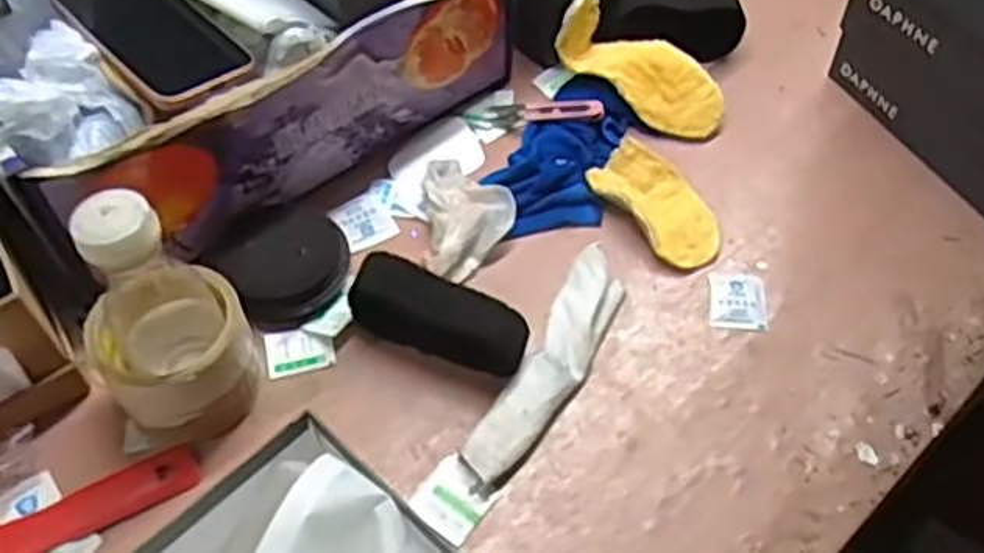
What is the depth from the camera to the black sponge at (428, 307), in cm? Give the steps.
Opposite edges: (352, 282), (525, 351)
Physical span across the view ≈ 13.0 cm
Span in the image = √((525 − 352)² + (351 − 282)²) = 186 px
Focal length ≈ 890 px
Depth = focal length × physical span ÷ span in the image = 890 × 13.0 ÷ 186 = 62.2 cm
